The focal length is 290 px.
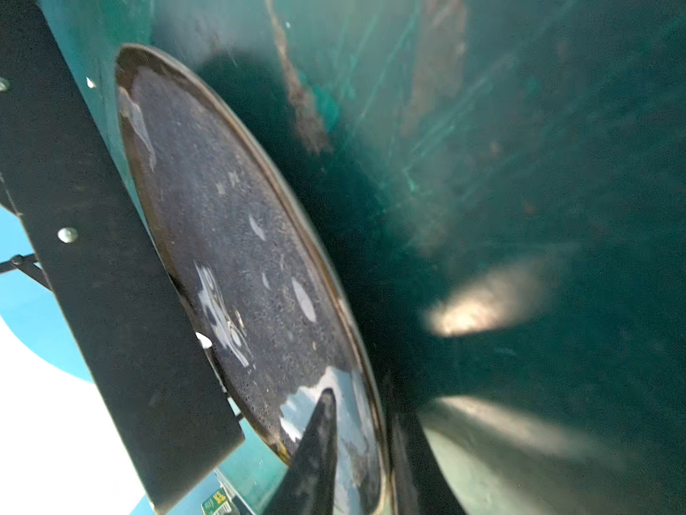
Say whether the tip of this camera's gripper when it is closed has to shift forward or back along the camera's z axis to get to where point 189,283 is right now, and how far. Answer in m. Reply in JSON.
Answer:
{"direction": "forward", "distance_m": 0.089}

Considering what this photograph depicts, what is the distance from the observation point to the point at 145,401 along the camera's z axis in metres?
0.168

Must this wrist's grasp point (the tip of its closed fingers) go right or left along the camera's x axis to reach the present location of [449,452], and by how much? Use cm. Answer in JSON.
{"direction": "right", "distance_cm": 2.8}

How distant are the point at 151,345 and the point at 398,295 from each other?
16.4 cm

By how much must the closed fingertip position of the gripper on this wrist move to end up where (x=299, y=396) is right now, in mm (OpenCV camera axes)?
(-22, 13, 34)

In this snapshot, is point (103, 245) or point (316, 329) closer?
point (316, 329)

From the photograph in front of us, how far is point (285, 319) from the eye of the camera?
11.3cm

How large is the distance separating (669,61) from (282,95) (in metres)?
0.079

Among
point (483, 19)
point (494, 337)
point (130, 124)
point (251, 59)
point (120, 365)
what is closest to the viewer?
point (483, 19)

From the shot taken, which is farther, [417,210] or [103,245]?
[103,245]

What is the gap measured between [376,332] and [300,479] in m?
0.040

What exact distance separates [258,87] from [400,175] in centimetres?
5.5

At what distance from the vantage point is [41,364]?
631 millimetres

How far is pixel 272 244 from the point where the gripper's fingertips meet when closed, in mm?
55

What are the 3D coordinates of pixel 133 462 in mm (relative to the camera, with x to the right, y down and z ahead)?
(-107, 97, 160)

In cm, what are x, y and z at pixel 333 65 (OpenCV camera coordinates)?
(-0.2, -4.3, 6.5)

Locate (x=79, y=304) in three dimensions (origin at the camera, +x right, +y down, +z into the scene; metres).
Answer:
(-0.141, 0.023, 0.163)

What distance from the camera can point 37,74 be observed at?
18.2cm

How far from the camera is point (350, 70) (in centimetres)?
6.3

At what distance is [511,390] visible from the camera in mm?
65

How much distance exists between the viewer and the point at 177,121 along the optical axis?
4.07 inches

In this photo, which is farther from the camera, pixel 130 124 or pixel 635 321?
pixel 130 124

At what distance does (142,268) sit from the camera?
0.184m

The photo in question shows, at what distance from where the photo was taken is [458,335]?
6.9 centimetres

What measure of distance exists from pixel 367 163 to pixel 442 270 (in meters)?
0.030

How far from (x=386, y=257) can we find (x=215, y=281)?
0.373 ft

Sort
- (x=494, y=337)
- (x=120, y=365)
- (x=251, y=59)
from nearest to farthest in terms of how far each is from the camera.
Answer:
1. (x=494, y=337)
2. (x=251, y=59)
3. (x=120, y=365)
